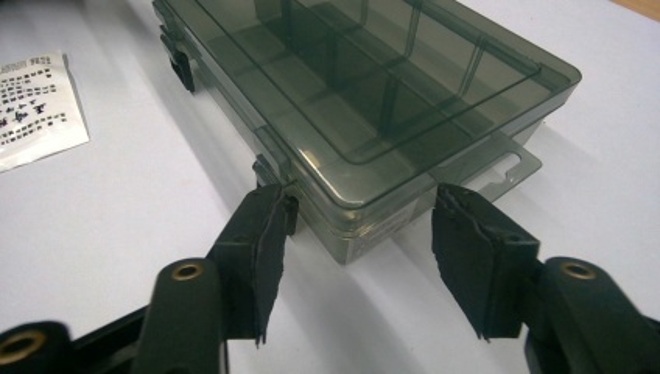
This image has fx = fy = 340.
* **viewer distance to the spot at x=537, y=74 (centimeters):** 14.6
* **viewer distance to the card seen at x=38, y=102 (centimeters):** 19.4
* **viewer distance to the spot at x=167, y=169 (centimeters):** 17.3
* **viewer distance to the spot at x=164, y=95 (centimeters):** 20.6
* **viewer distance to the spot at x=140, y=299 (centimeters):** 13.4
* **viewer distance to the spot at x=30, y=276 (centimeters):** 13.9
